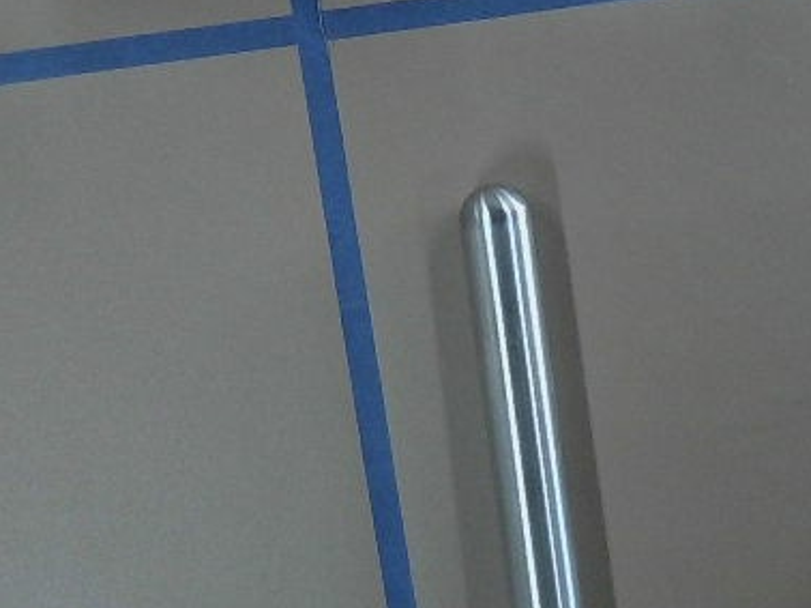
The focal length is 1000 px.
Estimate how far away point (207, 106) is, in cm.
32.5
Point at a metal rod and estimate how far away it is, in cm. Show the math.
Position in the image: (498, 239)
Edge pixels: (494, 447), (555, 439)
Span in the image = √((555 - 494)² + (447 - 439)²) = 62 px
Physical span ≈ 2.1 cm
Depth = focal length · physical span / span in the image = 1000 · 2.1 / 62 = 33.9 cm
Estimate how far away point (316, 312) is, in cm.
33.3
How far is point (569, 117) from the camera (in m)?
0.34
